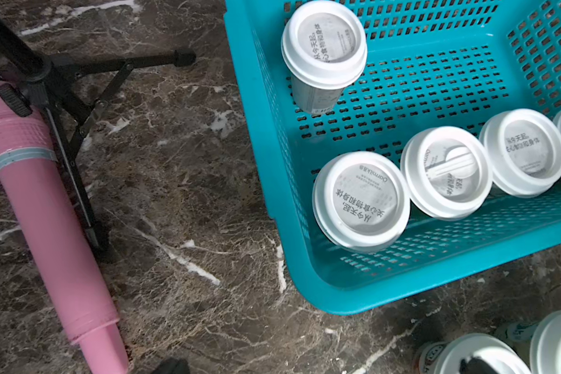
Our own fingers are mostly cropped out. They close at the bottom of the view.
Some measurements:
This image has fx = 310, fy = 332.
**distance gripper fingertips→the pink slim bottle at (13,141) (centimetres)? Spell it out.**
Twenty-eight centimetres.

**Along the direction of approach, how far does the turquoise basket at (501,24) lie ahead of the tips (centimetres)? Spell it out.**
Thirty-five centimetres.

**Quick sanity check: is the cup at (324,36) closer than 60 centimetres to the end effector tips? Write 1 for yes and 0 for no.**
1

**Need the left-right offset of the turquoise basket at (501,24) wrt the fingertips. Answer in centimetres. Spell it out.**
Right twenty-one centimetres.

